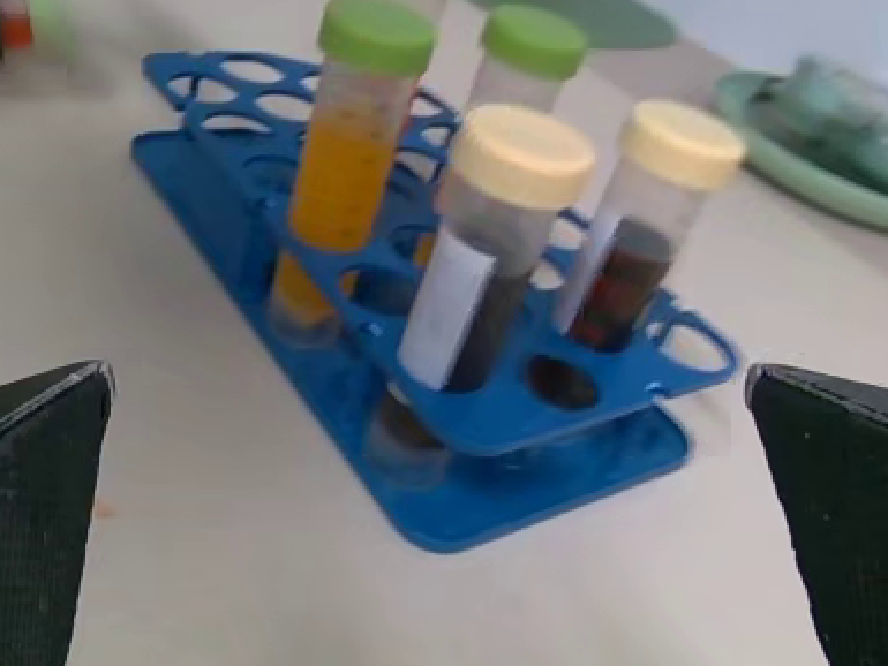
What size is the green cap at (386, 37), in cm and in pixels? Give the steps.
Physical size ≈ 3.3 cm
Endpoints: (323, 16), (430, 52)
Apparent size = sqrt((430 - 323)^2 + (52 - 16)^2) = 113 px
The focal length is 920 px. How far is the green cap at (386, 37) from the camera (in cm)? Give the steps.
Distance = focal length * physical size / apparent size = 920 * 3.3 / 113 = 26.9 cm
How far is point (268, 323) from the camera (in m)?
0.327
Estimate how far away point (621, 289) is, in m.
0.293
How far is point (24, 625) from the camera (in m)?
0.075
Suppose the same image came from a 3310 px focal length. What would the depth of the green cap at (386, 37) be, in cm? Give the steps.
Distance = focal length * physical size / apparent size = 3310 * 3.3 / 113 = 96.7 cm
